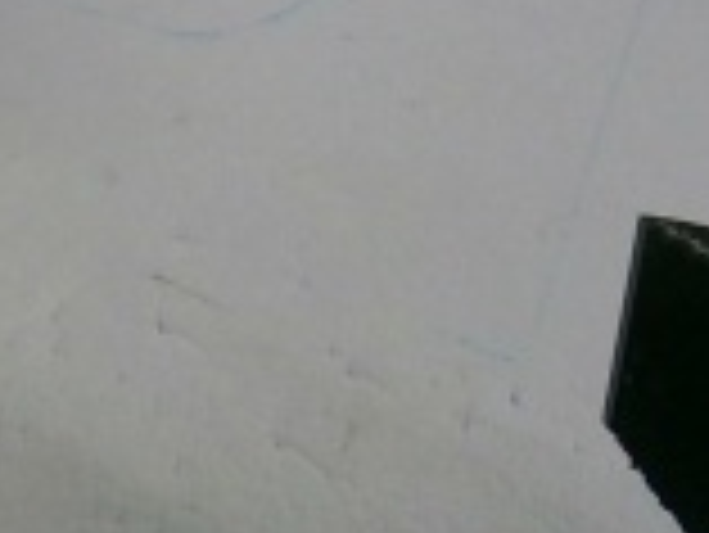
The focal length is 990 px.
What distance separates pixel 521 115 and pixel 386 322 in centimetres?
6.7

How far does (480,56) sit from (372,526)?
0.394 ft

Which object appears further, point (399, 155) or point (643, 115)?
point (643, 115)

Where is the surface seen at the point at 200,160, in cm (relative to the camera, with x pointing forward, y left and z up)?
(19.5, 3.1, 2.1)

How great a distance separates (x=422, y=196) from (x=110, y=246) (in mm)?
62

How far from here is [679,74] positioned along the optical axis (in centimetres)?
23.7

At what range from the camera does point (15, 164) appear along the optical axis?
0.608ft

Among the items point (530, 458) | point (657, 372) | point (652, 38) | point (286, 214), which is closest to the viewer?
point (657, 372)

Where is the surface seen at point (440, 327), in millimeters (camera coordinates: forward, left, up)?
(177, -14, -11)

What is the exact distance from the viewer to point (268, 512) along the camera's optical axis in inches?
5.82

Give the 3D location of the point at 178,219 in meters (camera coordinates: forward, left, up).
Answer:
(0.183, 0.033, 0.009)

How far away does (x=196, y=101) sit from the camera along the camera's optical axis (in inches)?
8.10

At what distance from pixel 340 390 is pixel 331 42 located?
9.3 centimetres

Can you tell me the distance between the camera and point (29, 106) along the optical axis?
7.74 inches

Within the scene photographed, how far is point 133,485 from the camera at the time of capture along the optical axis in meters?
0.146

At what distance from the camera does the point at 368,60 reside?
0.223 meters

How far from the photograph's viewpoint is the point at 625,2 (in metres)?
0.252

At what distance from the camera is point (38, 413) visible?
151 millimetres

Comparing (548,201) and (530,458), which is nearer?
(530,458)

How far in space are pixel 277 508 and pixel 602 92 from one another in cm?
12.7

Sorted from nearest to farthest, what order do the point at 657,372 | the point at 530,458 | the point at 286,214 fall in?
the point at 657,372 → the point at 530,458 → the point at 286,214

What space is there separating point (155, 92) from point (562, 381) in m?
0.100

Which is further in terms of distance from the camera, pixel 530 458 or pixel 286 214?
pixel 286 214
